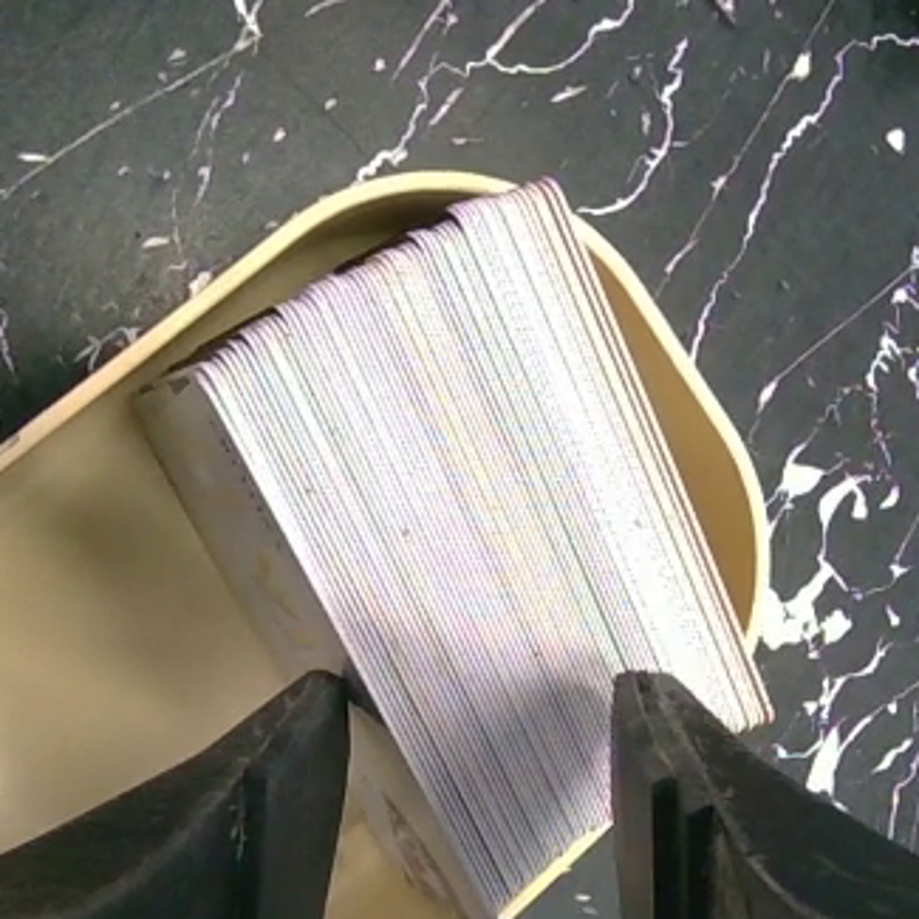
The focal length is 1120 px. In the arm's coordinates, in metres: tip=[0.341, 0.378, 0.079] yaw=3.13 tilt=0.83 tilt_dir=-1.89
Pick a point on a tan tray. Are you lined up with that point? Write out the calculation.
Tan tray: at (32, 646)
Spot straight below the gripper: (478, 690)
Offset right in the image ≈ -0.059 m
Offset up in the image ≈ 0.000 m
Image right, in the arm's axes = (cos(yaw), sin(yaw)) = (cos(3.13), sin(3.13)) = (-1.000, 0.012)
Image up, in the arm's axes = (-sin(yaw), cos(yaw)) = (-0.012, -1.000)
Move = offset right × image right + offset up × image up = -0.059 × (-1.000, 0.012) + 0.000 × (-0.012, -1.000) = (0.059, -0.001) m
New position = tip + move = (0.341, 0.378) + (0.059, -0.001) = (0.400, 0.377) m
Distance to move = √(0.059² + (-0.001)²) = 0.059 m
Lined up (within 0.02 m)? 0.059 ≥ 0.02, so no
